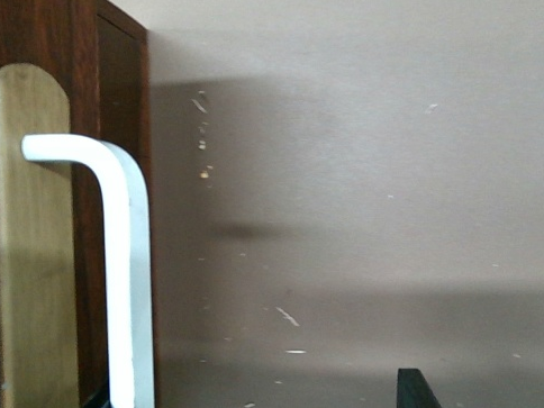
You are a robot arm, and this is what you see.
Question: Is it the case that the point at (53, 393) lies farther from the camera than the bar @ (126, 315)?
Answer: yep

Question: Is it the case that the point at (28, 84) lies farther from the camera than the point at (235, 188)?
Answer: nope

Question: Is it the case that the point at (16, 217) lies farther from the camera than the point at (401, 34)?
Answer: nope

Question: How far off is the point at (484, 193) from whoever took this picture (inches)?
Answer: 9.5 inches

